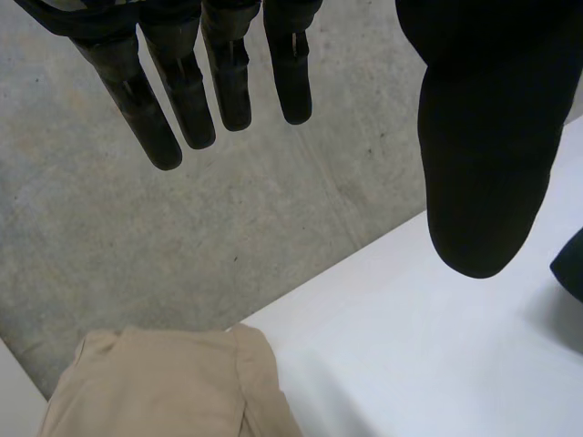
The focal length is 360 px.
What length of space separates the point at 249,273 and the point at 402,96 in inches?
17.07

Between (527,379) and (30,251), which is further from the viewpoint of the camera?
(30,251)

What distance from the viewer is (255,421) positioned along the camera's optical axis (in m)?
0.306

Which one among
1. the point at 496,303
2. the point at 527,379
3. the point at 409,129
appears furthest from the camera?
the point at 409,129

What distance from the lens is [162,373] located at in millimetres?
332

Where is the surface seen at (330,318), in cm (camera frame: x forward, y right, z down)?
(46.7, 4.9, 12.6)

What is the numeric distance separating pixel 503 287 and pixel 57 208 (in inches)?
23.81

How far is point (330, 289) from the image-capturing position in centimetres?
55.7

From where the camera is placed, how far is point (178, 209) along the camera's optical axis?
0.586 m

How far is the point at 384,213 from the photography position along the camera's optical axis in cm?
67.6

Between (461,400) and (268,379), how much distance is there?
184 mm

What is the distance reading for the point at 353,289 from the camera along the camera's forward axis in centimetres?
50.9

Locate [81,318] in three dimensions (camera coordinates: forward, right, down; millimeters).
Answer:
(561, -333, 153)

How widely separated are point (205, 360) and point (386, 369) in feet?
0.596

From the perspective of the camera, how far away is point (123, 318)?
0.576 metres

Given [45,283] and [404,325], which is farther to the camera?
[45,283]

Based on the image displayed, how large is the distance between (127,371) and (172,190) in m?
0.323

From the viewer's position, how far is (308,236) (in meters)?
0.643

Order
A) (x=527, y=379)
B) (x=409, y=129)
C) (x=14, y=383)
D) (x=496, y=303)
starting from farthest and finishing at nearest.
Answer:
1. (x=409, y=129)
2. (x=14, y=383)
3. (x=496, y=303)
4. (x=527, y=379)

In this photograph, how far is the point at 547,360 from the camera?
0.250 m

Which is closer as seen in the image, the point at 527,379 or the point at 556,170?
the point at 527,379

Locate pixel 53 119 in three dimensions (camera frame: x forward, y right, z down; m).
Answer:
(0.533, -0.360, -0.154)

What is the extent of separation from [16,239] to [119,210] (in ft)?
0.495
